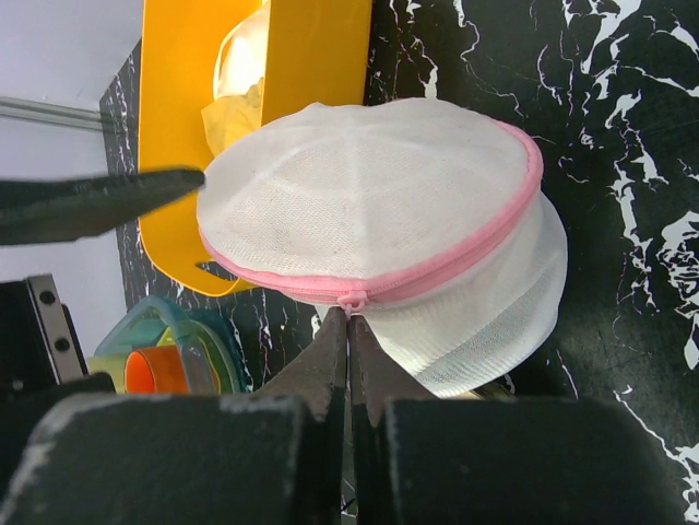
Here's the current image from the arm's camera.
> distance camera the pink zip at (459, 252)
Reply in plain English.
It's roughly 149 mm from the lens.
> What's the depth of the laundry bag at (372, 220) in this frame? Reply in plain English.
156 mm from the camera.
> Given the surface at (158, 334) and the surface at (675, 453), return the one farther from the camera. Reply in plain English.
It would be the surface at (158, 334).
